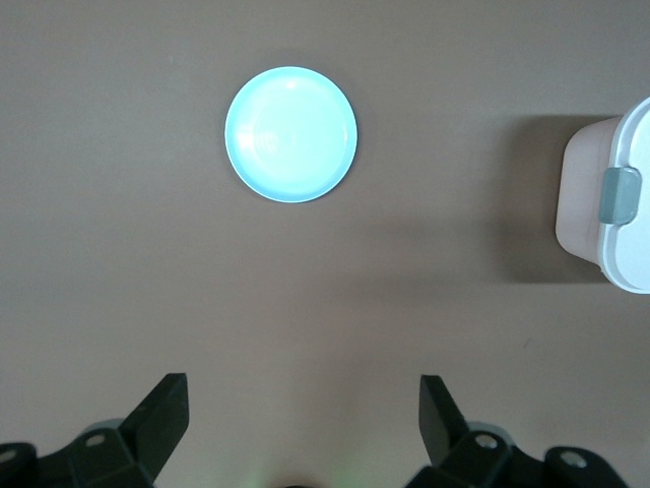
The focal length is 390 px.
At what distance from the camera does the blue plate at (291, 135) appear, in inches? 22.2
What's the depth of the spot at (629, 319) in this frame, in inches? 25.4
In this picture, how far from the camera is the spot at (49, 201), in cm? 57.2
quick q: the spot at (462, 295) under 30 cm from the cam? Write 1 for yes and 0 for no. 0
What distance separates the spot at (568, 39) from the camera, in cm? 56.2
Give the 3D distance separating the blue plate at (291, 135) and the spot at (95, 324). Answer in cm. 42.1
